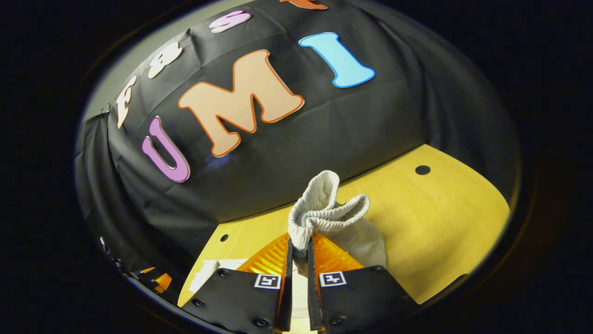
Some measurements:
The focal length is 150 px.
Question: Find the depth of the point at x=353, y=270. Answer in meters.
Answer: 0.061 m.

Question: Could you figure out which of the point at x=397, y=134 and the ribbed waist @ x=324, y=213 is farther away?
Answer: The point at x=397, y=134.

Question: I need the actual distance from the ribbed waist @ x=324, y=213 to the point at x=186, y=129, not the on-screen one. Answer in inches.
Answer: 22.9 in.

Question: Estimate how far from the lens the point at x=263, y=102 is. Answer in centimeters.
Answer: 42.1 cm.

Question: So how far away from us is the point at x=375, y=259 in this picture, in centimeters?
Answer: 18.2 cm.

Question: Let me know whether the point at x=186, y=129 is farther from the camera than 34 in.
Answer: No.

